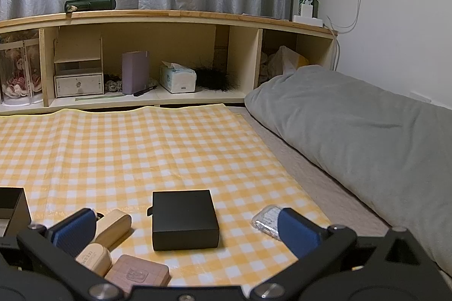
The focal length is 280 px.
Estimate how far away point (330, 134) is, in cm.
62.5
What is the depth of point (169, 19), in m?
0.794
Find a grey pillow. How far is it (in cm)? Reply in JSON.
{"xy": [373, 139], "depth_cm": 54.8}
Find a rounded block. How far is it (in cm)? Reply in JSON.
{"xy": [115, 226], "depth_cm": 41.4}
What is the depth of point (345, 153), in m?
0.568
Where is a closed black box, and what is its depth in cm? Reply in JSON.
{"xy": [185, 220], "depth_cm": 41.7}
